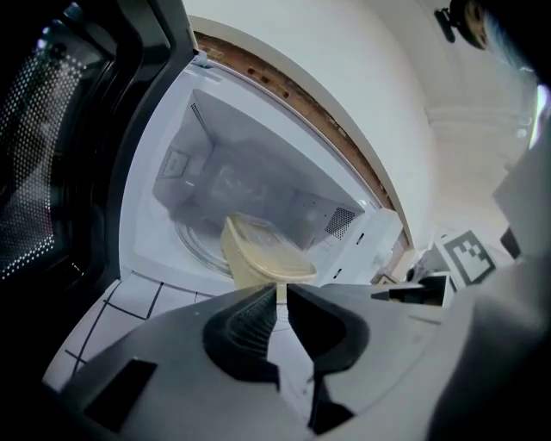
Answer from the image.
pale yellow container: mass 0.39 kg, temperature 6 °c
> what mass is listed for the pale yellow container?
its mass is listed as 0.39 kg.
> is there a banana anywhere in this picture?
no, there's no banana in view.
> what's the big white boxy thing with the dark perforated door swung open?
a microwave
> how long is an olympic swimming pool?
an olympic swimming pool is 50 meters long.
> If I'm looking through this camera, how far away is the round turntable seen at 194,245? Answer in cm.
16.6
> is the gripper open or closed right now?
closed on a container
